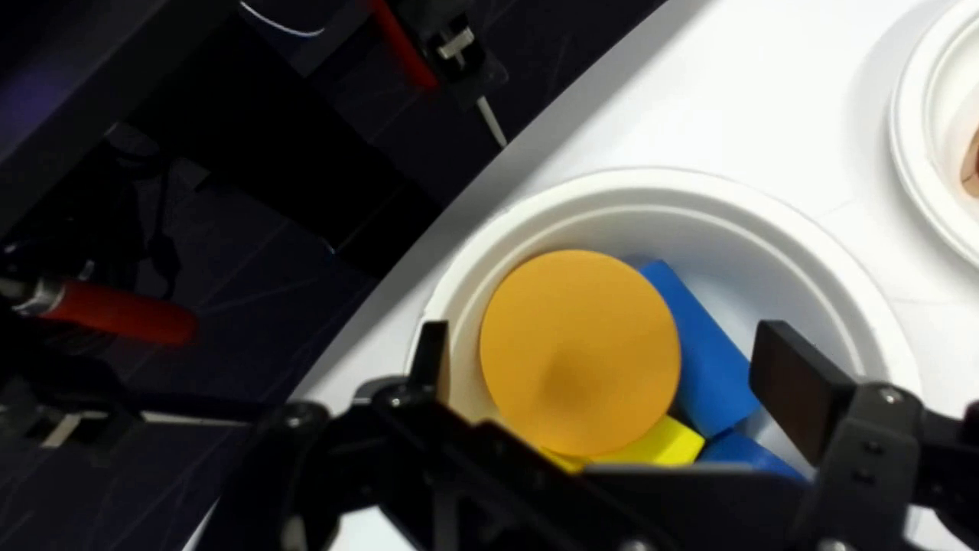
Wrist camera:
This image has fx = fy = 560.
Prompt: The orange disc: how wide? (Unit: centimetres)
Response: 6.9 cm

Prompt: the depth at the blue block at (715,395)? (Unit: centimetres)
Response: 19.6 cm

